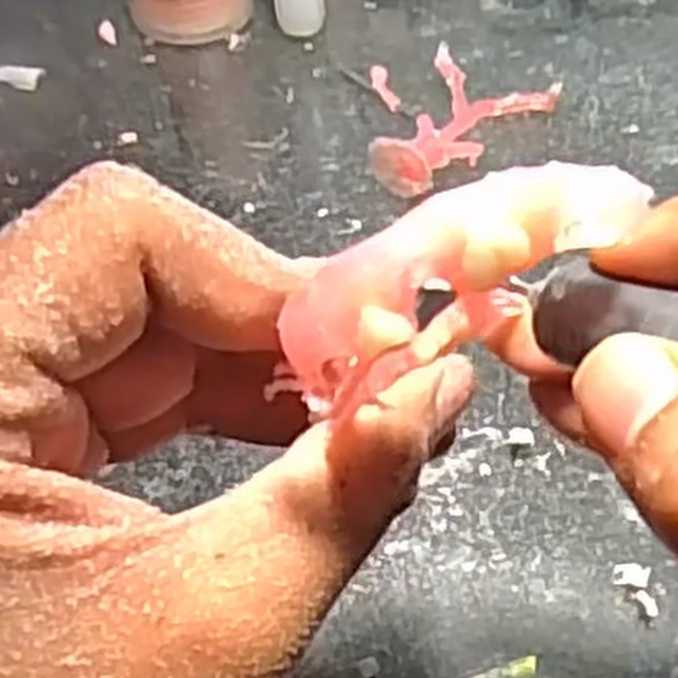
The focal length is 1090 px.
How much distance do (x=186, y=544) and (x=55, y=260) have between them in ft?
0.134

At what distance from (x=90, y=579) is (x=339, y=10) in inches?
12.95

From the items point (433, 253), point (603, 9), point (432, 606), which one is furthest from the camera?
point (603, 9)

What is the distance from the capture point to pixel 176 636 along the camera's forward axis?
0.472 ft

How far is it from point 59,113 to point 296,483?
27.5 centimetres

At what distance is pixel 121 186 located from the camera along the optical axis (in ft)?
0.497

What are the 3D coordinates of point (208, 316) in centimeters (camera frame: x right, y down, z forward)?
(-1.8, -0.3, 15.8)

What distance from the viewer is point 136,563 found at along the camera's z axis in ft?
0.486

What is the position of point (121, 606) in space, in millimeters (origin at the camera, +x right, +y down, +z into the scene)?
(-28, 36, 145)

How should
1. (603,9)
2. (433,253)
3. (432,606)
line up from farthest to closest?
(603,9) → (432,606) → (433,253)

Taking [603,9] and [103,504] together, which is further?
[603,9]

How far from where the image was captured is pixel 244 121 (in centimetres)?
39.3

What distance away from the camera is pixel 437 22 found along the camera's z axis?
42.5 cm

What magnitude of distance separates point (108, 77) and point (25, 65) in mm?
28

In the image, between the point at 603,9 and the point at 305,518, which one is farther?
the point at 603,9

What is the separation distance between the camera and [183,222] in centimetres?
15.5

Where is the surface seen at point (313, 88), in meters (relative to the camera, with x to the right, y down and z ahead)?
(-0.008, -0.087, 0.402)

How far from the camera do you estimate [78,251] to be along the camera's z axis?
0.148m

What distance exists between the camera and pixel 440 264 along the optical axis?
0.142 m

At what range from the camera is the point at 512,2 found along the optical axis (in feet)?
1.423

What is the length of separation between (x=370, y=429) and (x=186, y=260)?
0.037 m

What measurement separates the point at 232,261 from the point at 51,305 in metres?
0.026
